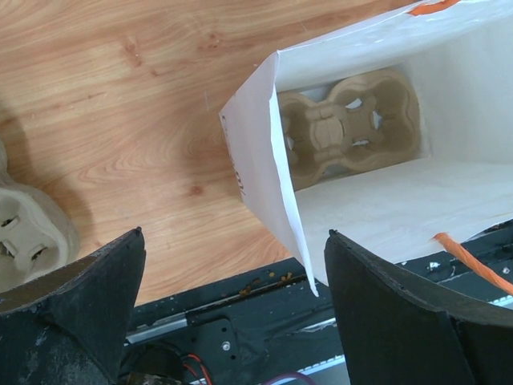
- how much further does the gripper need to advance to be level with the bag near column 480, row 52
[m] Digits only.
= 0.19
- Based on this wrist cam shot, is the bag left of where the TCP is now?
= no
